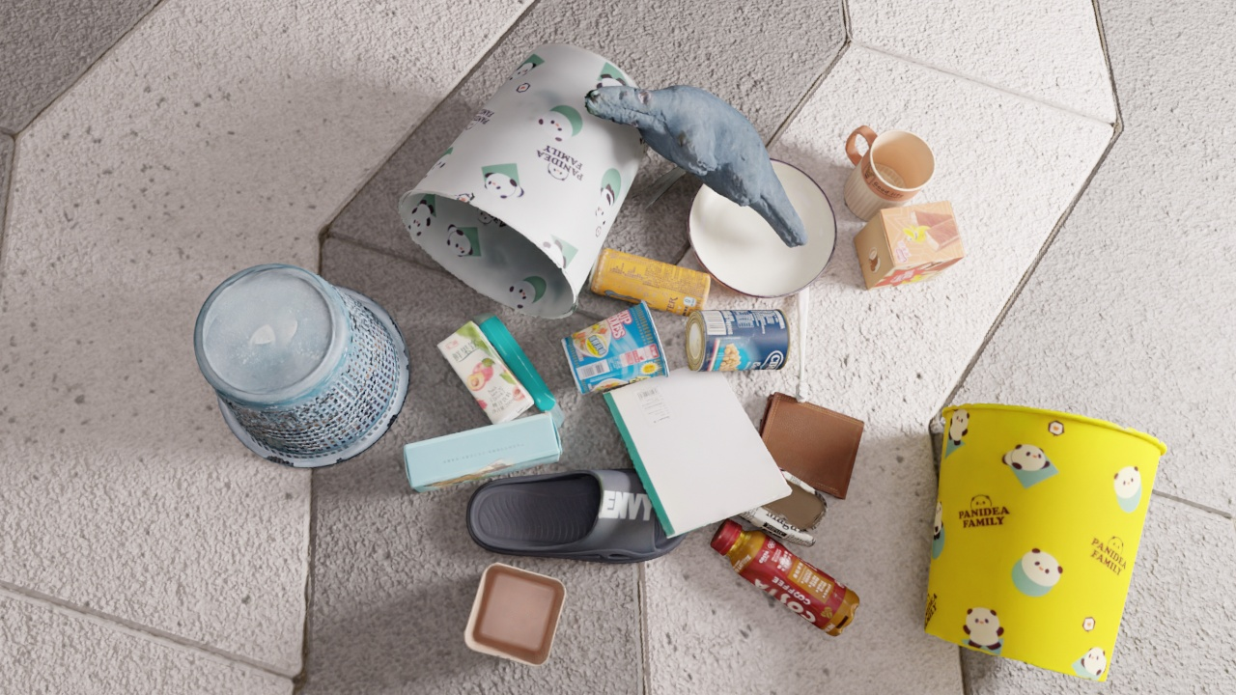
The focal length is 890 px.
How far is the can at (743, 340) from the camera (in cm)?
107.0
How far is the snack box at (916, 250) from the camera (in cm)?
111.8
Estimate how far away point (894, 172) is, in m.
1.095
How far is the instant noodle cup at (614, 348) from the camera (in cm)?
105.6
